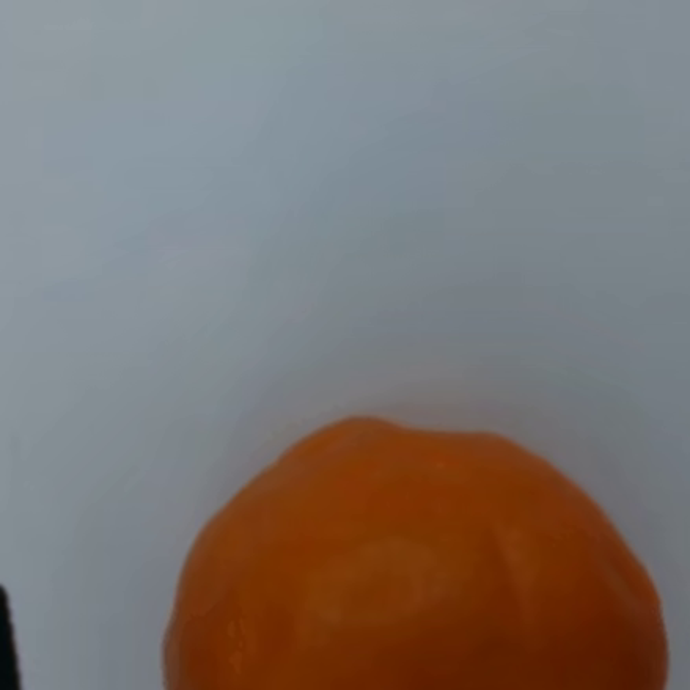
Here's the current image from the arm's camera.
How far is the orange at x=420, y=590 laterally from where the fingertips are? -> right by 5 mm
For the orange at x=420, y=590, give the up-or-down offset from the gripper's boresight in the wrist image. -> up by 3 mm
